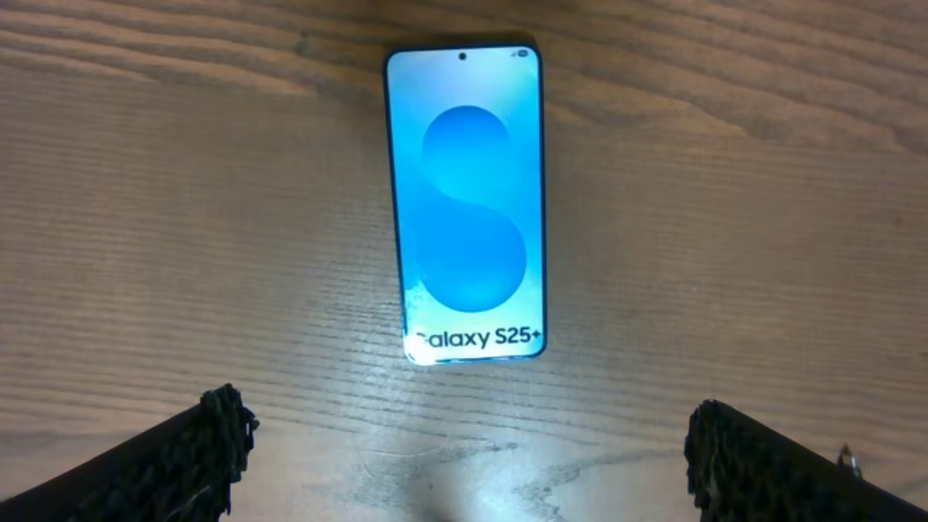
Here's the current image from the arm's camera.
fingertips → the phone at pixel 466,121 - 16 cm
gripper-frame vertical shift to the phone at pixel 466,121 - 3 cm up
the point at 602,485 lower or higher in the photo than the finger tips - lower
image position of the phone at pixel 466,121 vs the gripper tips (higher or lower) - higher
